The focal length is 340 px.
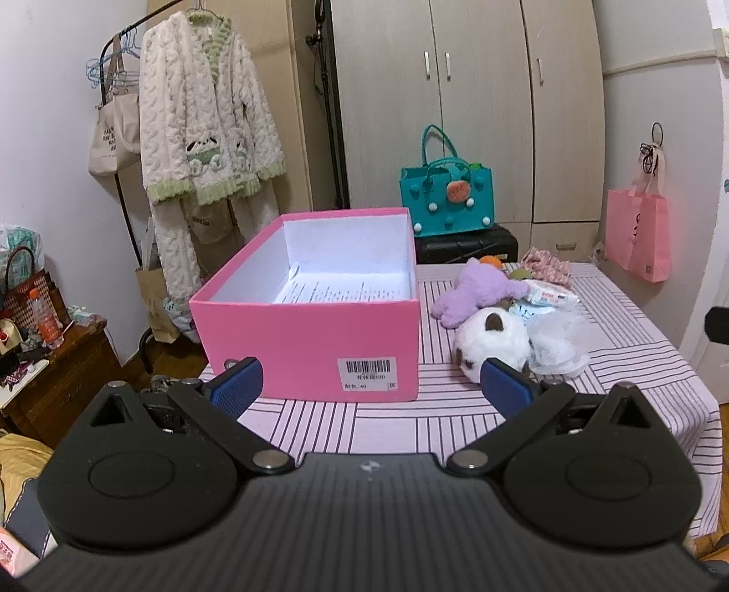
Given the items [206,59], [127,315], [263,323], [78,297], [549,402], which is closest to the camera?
[549,402]

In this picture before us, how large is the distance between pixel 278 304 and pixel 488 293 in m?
0.255

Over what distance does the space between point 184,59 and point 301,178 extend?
0.676 meters

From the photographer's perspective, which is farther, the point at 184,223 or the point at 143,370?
the point at 143,370

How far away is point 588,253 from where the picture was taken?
126.4 centimetres

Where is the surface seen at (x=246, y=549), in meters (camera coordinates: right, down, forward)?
(-0.017, 0.037, 0.033)

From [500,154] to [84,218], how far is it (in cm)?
164.0

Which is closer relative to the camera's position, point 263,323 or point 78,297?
point 263,323

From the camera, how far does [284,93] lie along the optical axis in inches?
44.90

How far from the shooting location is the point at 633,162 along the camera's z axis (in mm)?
908

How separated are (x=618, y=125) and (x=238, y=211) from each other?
1542mm

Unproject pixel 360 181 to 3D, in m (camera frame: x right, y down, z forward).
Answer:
(-0.026, -0.356, 1.176)

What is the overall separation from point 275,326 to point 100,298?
1.319m

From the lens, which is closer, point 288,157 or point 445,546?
point 445,546

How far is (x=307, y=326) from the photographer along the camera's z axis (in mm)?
271

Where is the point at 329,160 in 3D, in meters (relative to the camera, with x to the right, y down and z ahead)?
(-0.166, -0.527, 1.419)

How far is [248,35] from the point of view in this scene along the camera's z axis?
1022 millimetres

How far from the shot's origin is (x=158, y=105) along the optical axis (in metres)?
0.688

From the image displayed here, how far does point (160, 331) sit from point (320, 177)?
973 mm

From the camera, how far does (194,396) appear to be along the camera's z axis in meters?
0.088

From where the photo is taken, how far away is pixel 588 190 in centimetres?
114.3

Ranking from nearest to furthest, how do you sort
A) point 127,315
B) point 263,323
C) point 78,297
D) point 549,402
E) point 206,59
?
point 549,402
point 263,323
point 206,59
point 78,297
point 127,315

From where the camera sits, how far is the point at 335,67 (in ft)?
3.446
